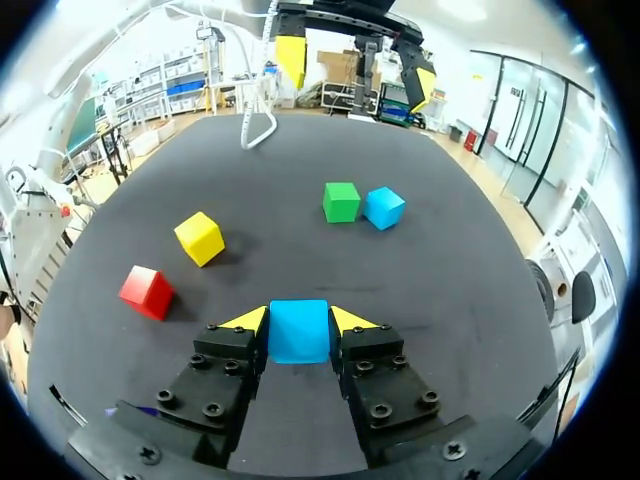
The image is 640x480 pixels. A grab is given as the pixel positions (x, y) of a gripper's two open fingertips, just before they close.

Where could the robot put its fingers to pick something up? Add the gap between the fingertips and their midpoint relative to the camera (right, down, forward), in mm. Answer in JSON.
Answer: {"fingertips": [[361, 195], [405, 234]], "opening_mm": 71, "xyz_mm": [84, -21, 221]}

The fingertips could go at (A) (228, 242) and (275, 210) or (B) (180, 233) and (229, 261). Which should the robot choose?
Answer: B

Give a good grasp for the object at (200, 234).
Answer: [[176, 263], [228, 229]]

